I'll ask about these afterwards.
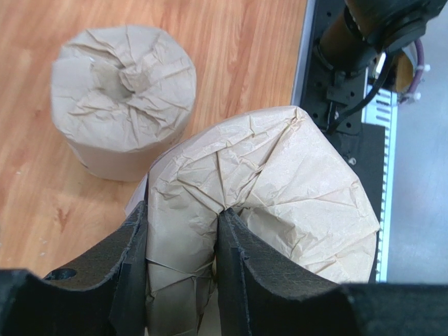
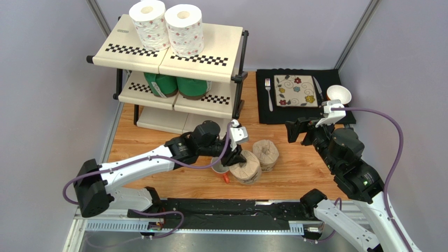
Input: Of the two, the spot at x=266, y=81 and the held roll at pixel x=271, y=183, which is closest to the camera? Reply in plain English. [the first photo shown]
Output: the held roll at pixel x=271, y=183
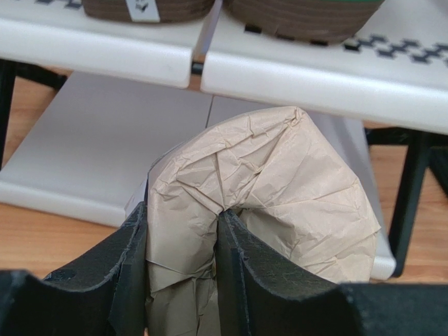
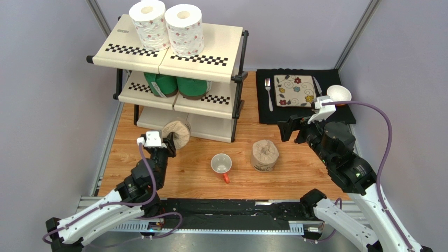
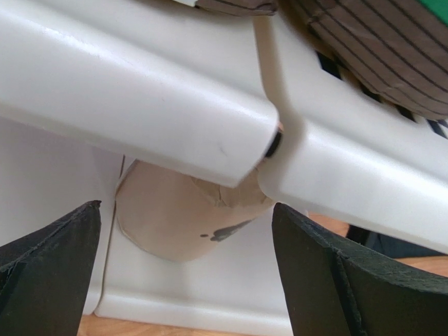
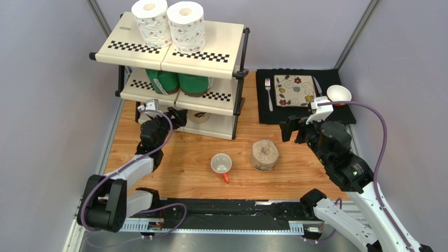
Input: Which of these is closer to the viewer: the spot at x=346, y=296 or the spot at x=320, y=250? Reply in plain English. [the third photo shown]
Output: Looks like the spot at x=346, y=296.
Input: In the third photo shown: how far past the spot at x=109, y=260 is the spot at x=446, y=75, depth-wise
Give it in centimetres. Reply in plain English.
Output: 16.3 centimetres, approximately.
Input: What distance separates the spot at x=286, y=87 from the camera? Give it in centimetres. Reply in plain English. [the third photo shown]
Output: About 21.9 centimetres from the camera.
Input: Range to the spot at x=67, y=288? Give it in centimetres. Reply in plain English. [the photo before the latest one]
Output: Depth: 10.3 centimetres.
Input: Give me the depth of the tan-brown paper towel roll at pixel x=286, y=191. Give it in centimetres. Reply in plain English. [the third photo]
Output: The depth is 13.2 centimetres.
